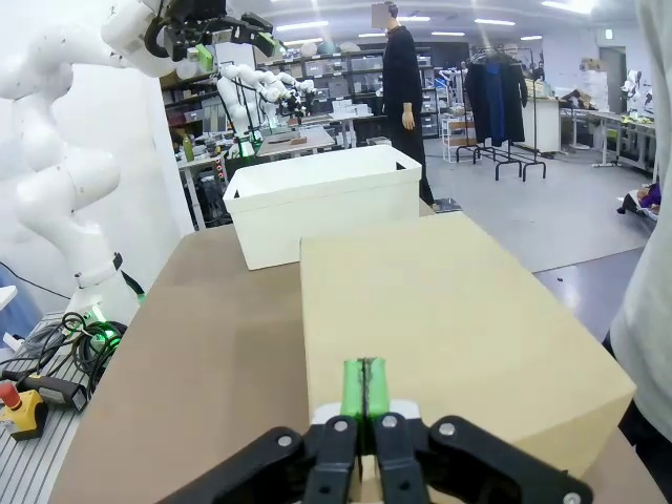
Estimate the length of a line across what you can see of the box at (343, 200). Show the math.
Physical size: about 32.8 cm
Opposite edges: (233, 221), (418, 186)
Size in the image = sqrt((418 - 233)^2 + (221 - 186)^2) = 188 px
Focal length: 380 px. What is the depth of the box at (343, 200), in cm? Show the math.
Distance from the camera = focal length * physical size / size in the image = 380 * 32.8 / 188 = 66.3 cm
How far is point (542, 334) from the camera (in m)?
0.257
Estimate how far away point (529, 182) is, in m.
3.658
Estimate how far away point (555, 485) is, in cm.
6.9
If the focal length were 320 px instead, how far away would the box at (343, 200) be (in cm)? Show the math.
Distance from the camera = focal length * physical size / size in the image = 320 * 32.8 / 188 = 55.8 cm
